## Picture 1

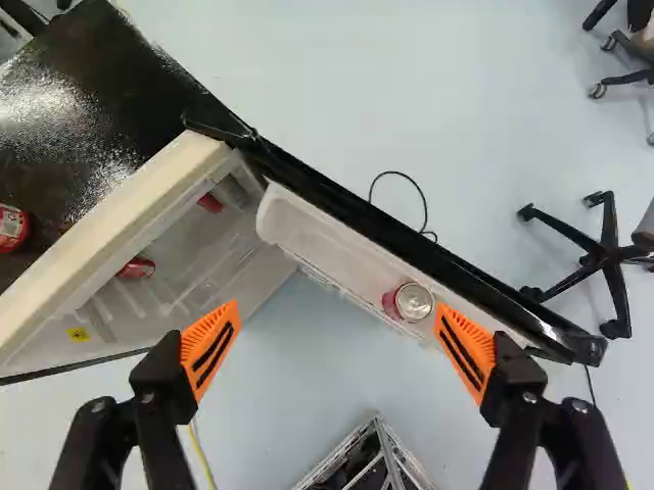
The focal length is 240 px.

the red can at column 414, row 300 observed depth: 32.9 cm
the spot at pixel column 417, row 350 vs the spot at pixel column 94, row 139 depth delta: 69.2 cm
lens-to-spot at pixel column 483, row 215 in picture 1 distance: 113.5 cm
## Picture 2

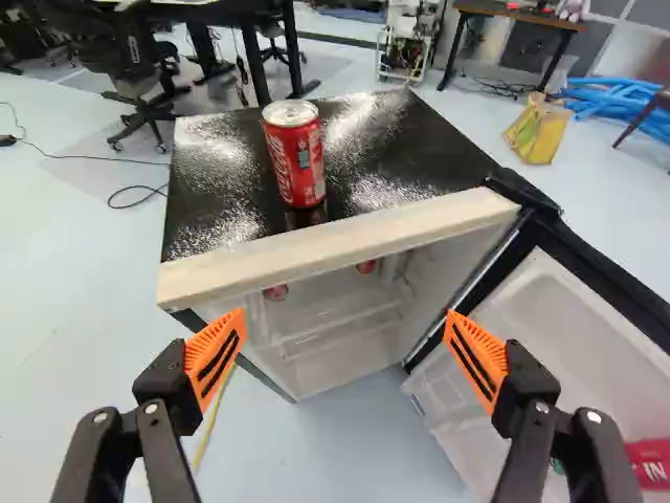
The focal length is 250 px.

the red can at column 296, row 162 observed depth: 27.0 cm
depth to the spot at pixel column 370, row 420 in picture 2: 84.6 cm
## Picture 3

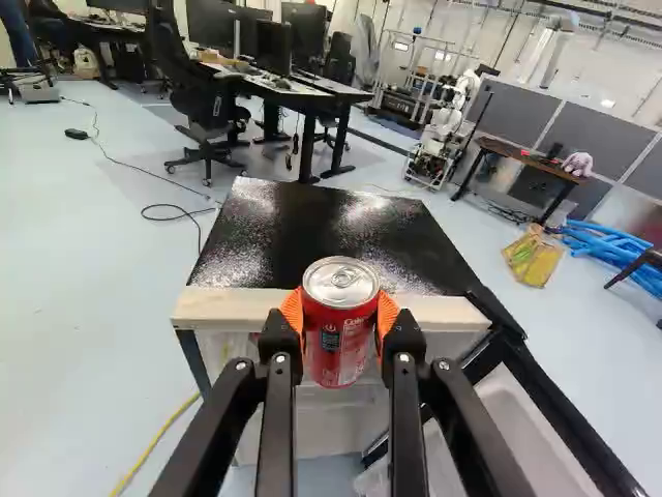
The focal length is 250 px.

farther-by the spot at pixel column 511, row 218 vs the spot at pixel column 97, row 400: 197.0 cm
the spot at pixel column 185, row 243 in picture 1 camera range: 74.7 cm
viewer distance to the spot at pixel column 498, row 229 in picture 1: 112.3 cm
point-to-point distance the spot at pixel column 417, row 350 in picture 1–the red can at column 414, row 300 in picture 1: 77.6 cm
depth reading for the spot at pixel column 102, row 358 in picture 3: 90.8 cm
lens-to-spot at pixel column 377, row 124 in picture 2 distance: 43.6 cm
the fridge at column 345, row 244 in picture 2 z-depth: 27.9 cm
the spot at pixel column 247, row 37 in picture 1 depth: 132.4 cm
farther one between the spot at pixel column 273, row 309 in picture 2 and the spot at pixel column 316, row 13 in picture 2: The spot at pixel column 316, row 13 in picture 2
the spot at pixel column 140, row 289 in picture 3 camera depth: 116.3 cm
